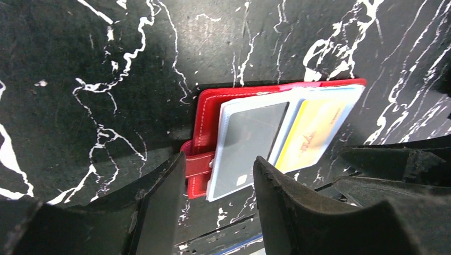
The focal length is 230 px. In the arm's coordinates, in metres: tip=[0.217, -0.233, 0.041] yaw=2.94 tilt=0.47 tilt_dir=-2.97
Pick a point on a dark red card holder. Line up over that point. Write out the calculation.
Dark red card holder: pixel (198, 148)
Where the gripper would land: (206, 139)
Offset right in the image ≈ -0.006 m
Offset up in the image ≈ -0.005 m
Image right, in the arm's axes = (cos(yaw), sin(yaw)) = (cos(2.94), sin(2.94)) = (-0.980, 0.200)
Image up, in the arm's axes = (-sin(yaw), cos(yaw)) = (-0.200, -0.980)
Move = offset right × image right + offset up × image up = -0.006 × (-0.980, 0.200) + (-0.005) × (-0.200, -0.980) = (0.007, 0.004) m
New position = tip + move = (0.217, -0.233) + (0.007, 0.004) = (0.224, -0.229) m
Distance to move = √(0.007² + 0.004²) = 0.008 m
Already lined up (within 0.02 m)? 0.008 < 0.02, so yes
